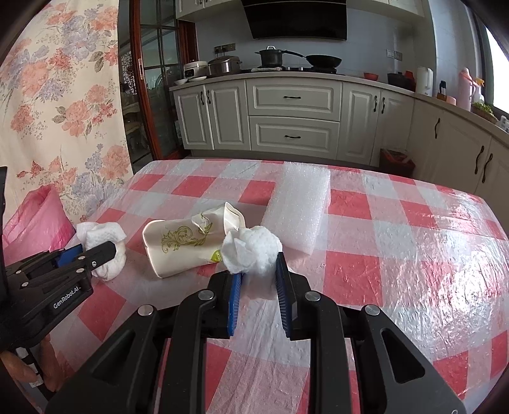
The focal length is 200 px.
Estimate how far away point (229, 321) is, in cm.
6.5
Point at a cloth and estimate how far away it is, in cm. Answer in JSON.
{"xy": [419, 250], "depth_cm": 16.3}
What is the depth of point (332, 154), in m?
1.453
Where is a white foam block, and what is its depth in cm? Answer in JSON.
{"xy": [299, 200], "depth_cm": 17.9}
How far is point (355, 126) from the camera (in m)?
1.249
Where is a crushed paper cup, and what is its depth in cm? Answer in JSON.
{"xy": [177, 246], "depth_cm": 17.1}
